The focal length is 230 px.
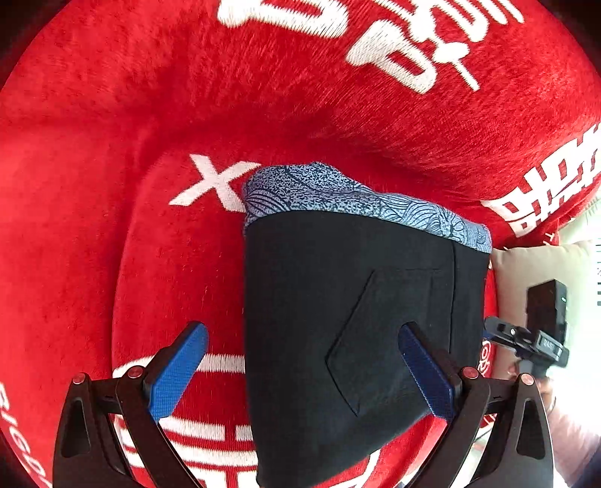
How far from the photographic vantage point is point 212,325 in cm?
17.0

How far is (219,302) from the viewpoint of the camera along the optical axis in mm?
176

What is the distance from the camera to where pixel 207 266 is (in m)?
0.177

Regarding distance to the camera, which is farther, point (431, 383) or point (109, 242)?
point (109, 242)

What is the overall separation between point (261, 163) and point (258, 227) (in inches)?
3.52

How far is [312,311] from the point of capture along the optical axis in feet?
0.417

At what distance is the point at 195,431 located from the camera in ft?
0.466

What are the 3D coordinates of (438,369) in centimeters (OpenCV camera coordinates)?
(5.1, 4.3, 6.9)

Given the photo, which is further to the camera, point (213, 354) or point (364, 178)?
point (364, 178)

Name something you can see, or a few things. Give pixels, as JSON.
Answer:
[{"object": "red blanket", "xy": [150, 112]}]

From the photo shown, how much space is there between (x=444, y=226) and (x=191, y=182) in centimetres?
23.6

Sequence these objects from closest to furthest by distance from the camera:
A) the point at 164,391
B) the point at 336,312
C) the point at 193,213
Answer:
the point at 164,391, the point at 336,312, the point at 193,213

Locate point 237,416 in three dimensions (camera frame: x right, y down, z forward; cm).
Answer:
(-5.7, 13.9, 15.9)

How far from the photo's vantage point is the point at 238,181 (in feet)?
0.635

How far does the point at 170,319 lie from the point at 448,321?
0.245 metres

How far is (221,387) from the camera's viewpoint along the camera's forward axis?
16.1cm

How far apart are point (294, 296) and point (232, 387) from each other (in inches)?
4.28

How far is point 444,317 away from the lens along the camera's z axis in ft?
0.589
